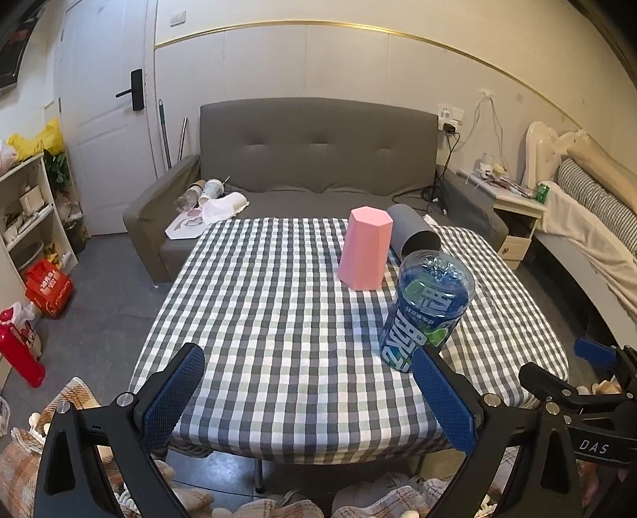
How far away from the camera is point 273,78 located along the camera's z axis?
97.2 cm

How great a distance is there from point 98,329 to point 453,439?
1.267 m

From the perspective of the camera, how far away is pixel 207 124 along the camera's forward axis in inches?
39.22

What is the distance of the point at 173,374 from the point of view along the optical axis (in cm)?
7.3

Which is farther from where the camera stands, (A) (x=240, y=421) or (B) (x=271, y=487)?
(B) (x=271, y=487)

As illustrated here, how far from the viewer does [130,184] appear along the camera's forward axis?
3.933ft

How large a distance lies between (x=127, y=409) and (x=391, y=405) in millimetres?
214

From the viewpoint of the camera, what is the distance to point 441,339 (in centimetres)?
19.7

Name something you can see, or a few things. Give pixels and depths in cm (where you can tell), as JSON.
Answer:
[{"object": "grey sofa", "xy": [317, 156], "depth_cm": 109.3}, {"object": "shelf", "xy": [24, 206]}, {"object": "pink faceted cup", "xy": [365, 249], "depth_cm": 30.0}]

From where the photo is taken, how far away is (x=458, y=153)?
120.0 cm

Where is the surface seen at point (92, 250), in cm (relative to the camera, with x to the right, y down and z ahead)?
(-157.2, -9.3, 125.0)

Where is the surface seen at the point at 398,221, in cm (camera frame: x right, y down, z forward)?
(12.3, -5.9, 37.6)

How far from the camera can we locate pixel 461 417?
0.060 meters

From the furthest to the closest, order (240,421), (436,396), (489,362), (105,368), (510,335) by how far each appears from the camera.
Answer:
(105,368)
(510,335)
(489,362)
(240,421)
(436,396)

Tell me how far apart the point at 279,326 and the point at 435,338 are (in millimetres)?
165

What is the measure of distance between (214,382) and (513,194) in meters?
1.447

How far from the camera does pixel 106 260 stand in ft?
3.821

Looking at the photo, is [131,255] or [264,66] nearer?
[264,66]
